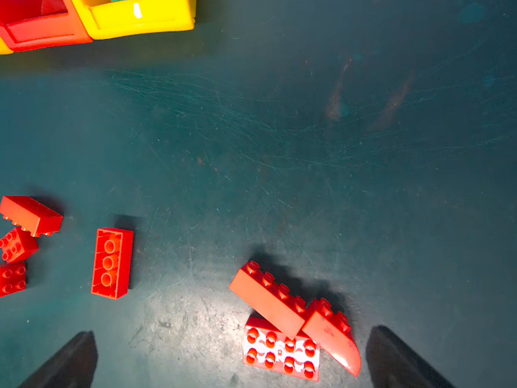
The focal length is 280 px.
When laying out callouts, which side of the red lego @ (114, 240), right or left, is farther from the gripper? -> Left.
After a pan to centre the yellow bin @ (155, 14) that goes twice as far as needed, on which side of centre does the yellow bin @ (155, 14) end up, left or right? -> Right.
